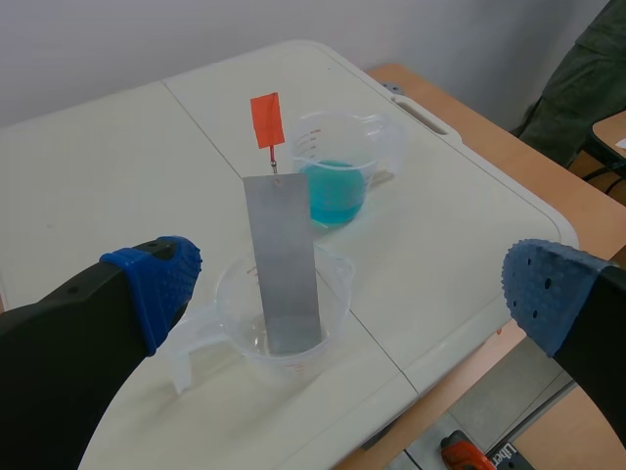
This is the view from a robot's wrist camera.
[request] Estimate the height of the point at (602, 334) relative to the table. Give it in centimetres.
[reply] 25.2
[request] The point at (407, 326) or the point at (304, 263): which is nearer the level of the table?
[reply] point at (407, 326)
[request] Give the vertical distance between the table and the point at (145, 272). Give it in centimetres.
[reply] 24.7
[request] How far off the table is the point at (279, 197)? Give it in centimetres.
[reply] 15.3
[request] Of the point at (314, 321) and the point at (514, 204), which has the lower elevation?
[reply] point at (514, 204)
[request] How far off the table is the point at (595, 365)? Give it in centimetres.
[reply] 24.5
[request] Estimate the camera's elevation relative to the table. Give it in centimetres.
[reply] 32.5
